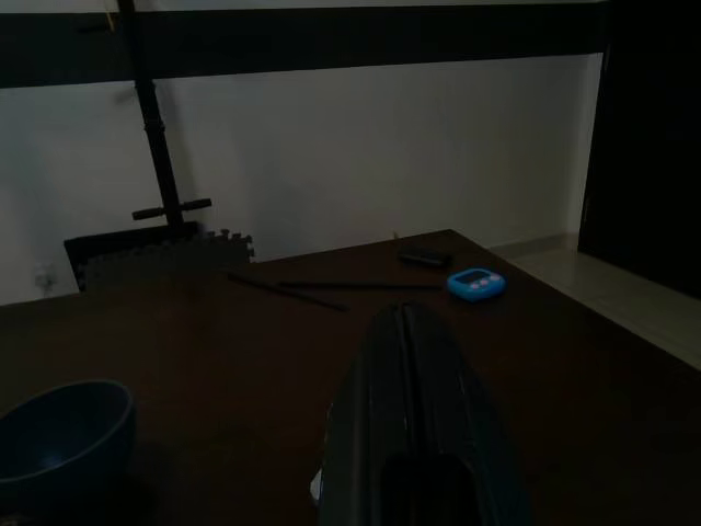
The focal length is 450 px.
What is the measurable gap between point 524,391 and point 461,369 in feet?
1.13

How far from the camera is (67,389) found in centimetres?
34.4

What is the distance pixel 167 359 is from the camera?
1.591 feet

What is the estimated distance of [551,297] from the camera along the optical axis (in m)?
0.55

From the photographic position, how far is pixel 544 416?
0.36m

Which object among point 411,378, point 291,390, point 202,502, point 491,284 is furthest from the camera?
point 491,284

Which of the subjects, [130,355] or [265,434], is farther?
[130,355]

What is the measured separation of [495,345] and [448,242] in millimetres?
312

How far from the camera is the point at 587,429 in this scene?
13.55 inches

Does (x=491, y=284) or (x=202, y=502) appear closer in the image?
(x=202, y=502)

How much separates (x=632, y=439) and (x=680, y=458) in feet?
0.09

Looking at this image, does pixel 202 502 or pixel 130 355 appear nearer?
pixel 202 502

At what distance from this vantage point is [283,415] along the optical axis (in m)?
0.39

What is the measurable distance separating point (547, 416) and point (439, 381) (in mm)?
333

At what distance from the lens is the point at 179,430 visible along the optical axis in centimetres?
38.0

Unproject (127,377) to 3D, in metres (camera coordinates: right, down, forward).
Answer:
(-0.228, 0.121, 0.459)

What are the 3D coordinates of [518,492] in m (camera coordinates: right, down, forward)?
(0.024, 0.034, 0.065)

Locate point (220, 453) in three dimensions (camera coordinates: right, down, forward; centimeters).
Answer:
(-10.2, 15.1, 35.1)

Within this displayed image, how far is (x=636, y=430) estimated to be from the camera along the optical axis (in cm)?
34.1

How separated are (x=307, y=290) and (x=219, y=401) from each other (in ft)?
0.76

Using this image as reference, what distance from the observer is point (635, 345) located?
17.39 inches

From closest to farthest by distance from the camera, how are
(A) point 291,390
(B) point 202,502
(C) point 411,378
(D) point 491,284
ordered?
(C) point 411,378 → (B) point 202,502 → (A) point 291,390 → (D) point 491,284

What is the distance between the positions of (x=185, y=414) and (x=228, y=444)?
6.2cm
